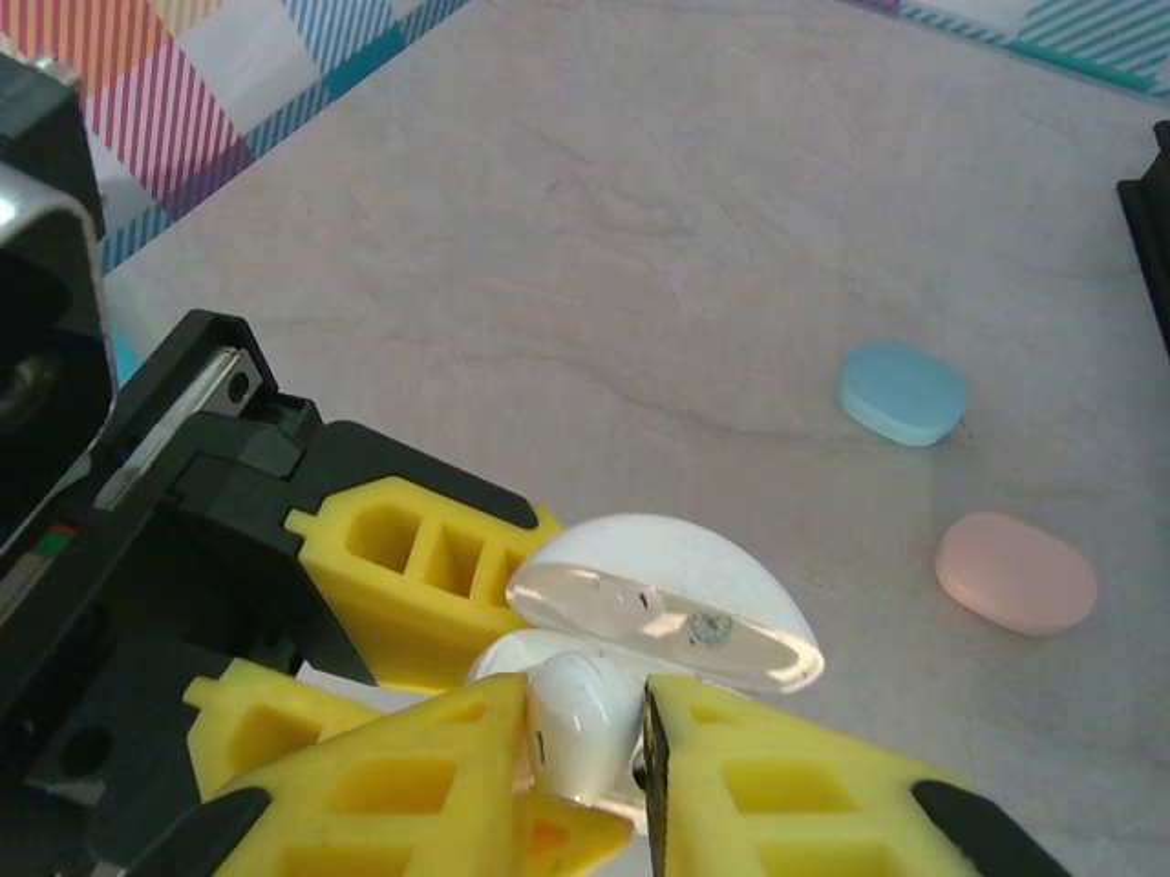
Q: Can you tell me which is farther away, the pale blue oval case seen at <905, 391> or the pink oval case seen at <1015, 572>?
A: The pale blue oval case
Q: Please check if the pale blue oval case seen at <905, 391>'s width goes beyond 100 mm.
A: No
